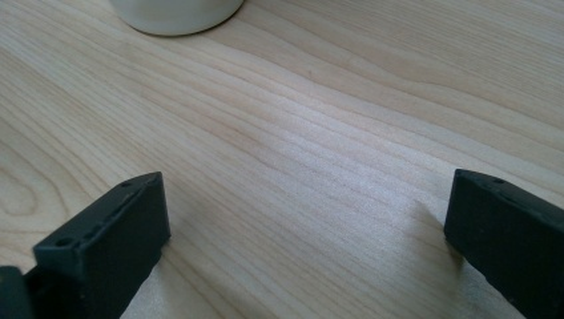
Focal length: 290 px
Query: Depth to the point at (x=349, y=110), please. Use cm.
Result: 12cm
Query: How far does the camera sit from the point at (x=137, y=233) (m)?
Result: 0.07m
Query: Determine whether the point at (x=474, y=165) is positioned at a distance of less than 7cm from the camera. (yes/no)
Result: no
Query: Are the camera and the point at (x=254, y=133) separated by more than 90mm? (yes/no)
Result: yes
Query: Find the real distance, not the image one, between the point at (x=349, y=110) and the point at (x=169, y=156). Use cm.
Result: 7cm
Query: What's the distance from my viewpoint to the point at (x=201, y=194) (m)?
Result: 0.10m
